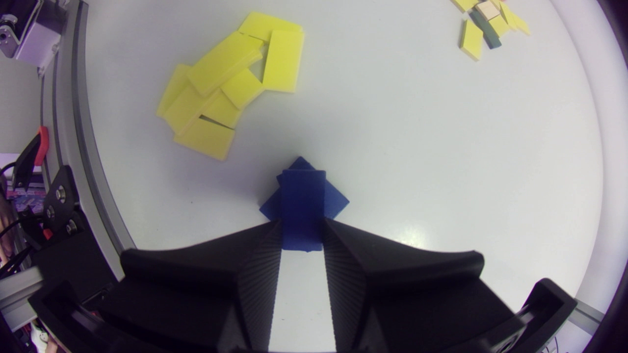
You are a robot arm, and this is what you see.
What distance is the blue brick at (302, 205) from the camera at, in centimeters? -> 13.1 cm.
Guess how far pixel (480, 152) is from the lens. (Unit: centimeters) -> 14.2 cm.
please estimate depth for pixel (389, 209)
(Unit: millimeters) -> 143 mm.
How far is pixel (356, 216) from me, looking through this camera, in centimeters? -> 14.3 cm.
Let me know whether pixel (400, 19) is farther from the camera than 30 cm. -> No.
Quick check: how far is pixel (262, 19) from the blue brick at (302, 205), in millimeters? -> 132 mm.
